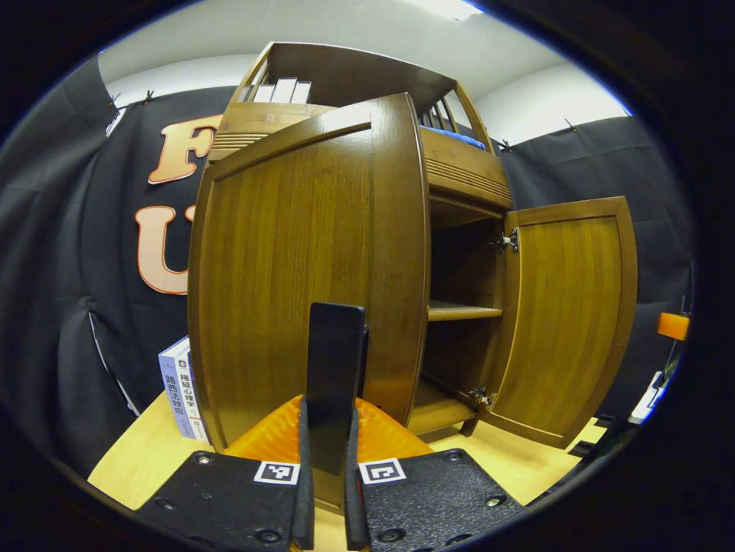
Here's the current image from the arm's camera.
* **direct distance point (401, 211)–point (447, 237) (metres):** 0.553
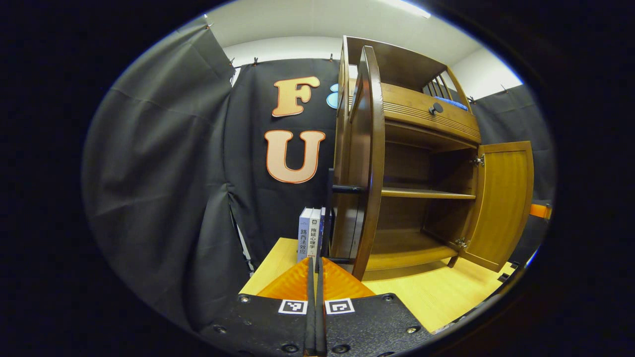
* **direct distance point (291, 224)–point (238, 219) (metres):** 0.322
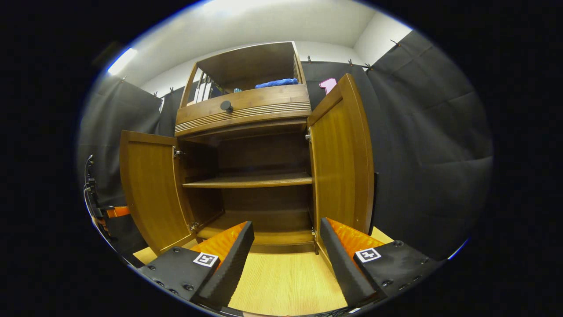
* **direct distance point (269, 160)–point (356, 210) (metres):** 0.688
